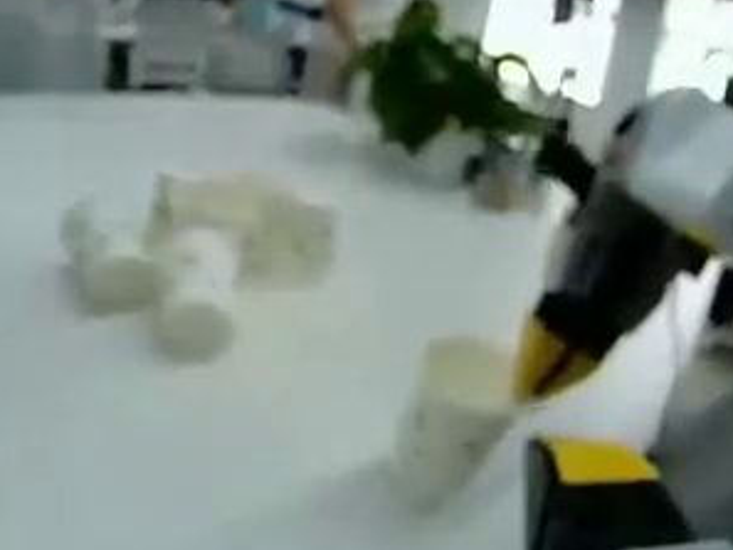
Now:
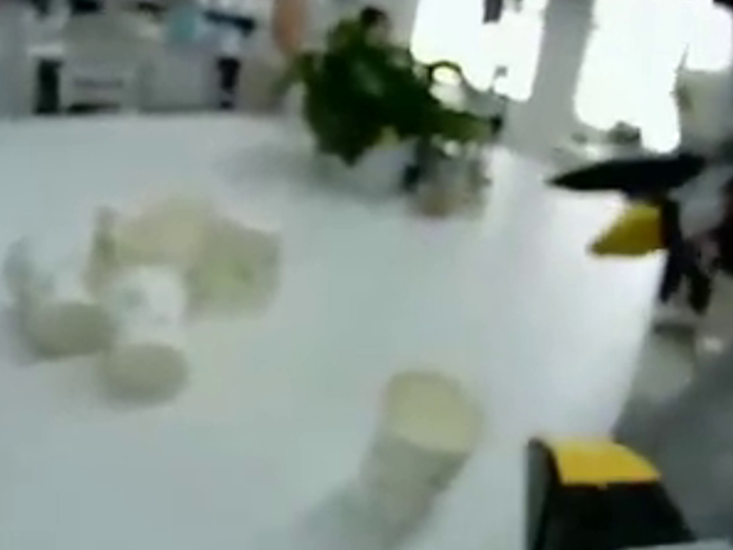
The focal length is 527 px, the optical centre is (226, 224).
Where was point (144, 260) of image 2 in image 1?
[200, 224]
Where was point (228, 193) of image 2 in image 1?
[290, 173]
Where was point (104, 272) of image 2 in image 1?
[160, 233]
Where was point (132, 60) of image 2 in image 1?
[203, 45]
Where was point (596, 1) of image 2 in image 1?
[667, 8]
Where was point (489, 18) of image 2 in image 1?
[559, 19]
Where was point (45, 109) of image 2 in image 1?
[114, 86]
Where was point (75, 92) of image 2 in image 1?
[145, 73]
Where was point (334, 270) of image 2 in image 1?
[390, 251]
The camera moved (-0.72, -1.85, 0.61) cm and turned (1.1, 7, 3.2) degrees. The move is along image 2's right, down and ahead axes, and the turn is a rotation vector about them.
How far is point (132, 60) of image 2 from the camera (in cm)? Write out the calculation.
Match in image 1: (203, 45)
Lens distortion: too large to triangulate
Depth ≈ 293.0 cm
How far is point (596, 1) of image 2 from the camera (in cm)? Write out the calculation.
Match in image 1: (667, 8)
Lens distortion: too large to triangulate
Depth ≈ 383.9 cm
